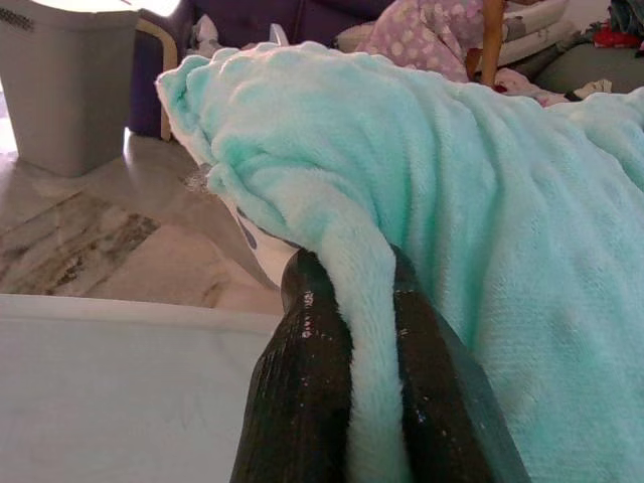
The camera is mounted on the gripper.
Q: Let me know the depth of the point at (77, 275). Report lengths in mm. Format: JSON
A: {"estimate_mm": 1125}
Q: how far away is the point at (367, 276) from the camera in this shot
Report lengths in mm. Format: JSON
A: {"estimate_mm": 67}
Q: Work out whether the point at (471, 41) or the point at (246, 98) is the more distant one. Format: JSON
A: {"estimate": "point at (471, 41)"}
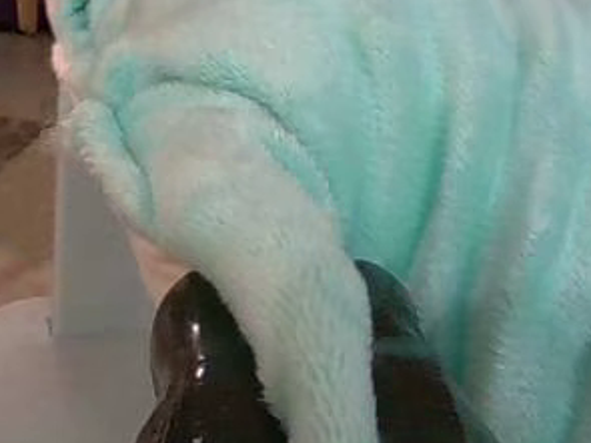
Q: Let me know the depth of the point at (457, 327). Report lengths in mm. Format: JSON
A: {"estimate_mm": 103}
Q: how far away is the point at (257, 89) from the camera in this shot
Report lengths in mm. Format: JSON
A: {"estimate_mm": 98}
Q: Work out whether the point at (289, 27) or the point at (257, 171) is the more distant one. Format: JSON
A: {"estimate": "point at (289, 27)"}
